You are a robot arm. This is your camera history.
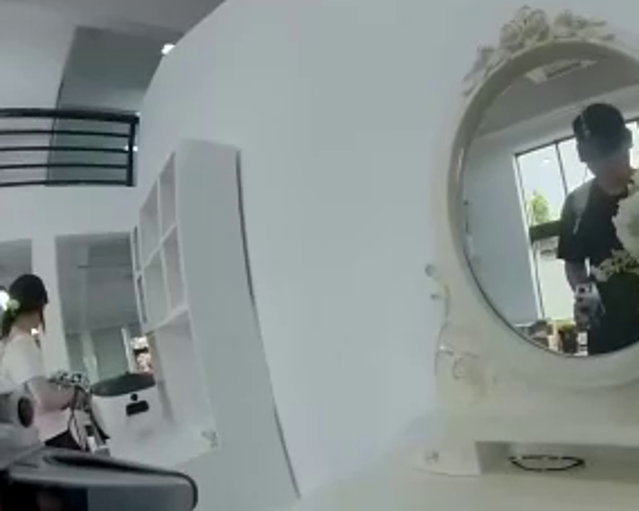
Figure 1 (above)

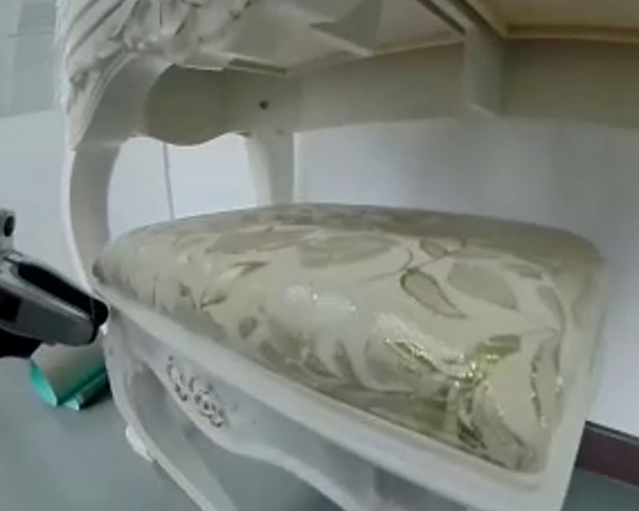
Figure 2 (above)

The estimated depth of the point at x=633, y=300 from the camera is 318 mm.
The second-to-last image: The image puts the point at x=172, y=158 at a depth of 1402 mm.
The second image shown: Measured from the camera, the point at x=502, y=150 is 446 mm away.
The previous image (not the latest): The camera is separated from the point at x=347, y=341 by 846 mm.
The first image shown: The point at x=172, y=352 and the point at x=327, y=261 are 1197 mm apart.
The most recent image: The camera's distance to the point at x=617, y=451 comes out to 323 mm.
